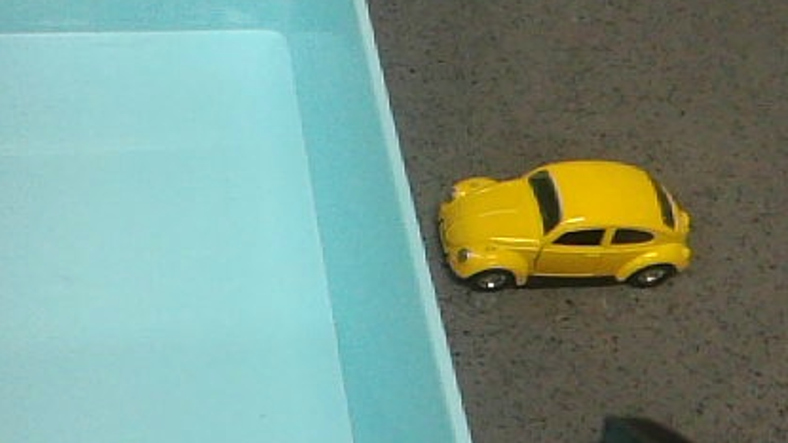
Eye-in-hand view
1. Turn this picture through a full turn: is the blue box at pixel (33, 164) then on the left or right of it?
left
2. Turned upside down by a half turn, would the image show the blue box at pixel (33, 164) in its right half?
yes
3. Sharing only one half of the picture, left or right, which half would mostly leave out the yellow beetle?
left
